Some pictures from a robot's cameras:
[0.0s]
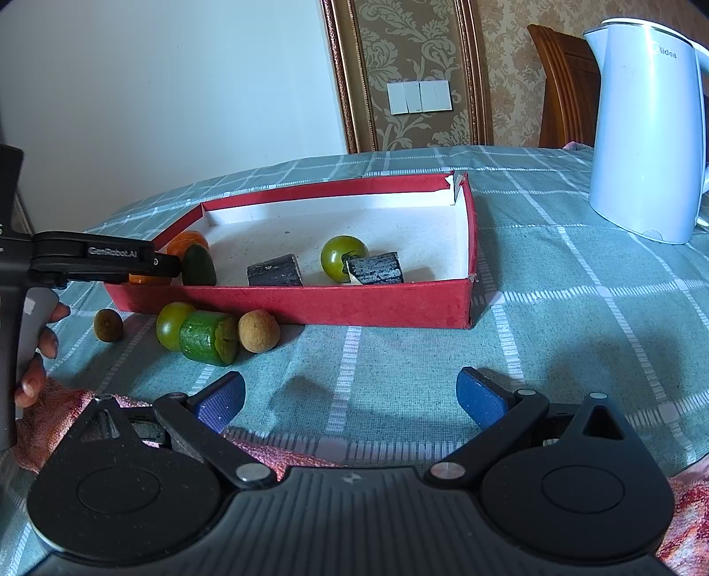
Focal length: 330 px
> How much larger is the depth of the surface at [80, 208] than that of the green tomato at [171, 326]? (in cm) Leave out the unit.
65.1
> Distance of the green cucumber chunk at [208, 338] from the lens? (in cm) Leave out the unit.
17.7
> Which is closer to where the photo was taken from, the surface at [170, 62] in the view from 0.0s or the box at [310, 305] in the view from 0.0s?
box at [310, 305] in the view from 0.0s
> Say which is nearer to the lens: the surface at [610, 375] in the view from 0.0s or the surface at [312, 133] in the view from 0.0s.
surface at [610, 375] in the view from 0.0s
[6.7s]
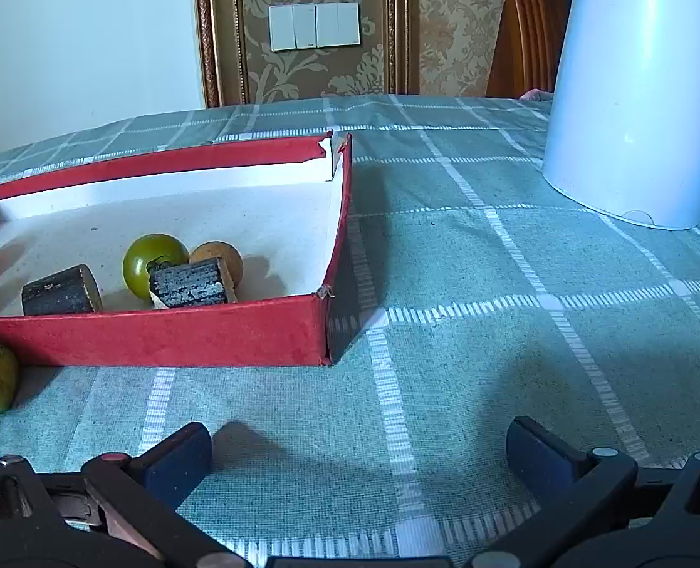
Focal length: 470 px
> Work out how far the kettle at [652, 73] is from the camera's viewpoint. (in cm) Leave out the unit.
24.6
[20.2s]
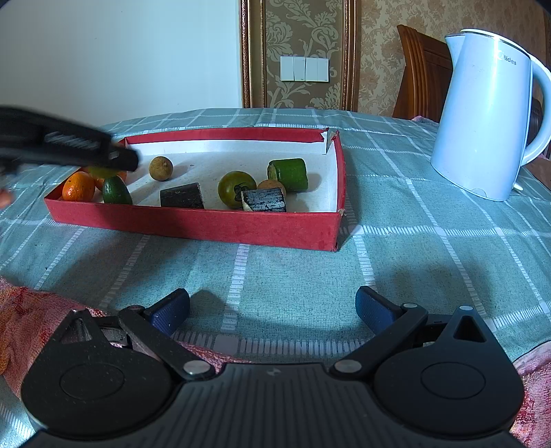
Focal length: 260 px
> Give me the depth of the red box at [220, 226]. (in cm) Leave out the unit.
18.4
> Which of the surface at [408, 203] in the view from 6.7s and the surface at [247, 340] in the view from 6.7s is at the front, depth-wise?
surface at [247, 340] in the view from 6.7s
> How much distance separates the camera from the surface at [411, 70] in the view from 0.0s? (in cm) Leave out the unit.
71.4
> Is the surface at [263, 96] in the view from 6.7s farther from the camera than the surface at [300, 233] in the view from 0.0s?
yes
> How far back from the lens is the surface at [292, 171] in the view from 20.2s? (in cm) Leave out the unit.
23.4
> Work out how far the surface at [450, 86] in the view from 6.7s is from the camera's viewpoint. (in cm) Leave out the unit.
100.4
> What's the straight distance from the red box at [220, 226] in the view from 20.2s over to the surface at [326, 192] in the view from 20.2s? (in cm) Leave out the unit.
11.9
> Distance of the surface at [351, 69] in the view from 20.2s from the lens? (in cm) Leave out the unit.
78.0
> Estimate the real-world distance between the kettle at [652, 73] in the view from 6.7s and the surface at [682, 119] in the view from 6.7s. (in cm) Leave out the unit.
3.9
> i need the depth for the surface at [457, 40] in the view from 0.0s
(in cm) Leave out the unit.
67.0
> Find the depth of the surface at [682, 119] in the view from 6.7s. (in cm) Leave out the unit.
25.2
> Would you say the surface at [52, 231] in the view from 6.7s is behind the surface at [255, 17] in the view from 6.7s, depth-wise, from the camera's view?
no
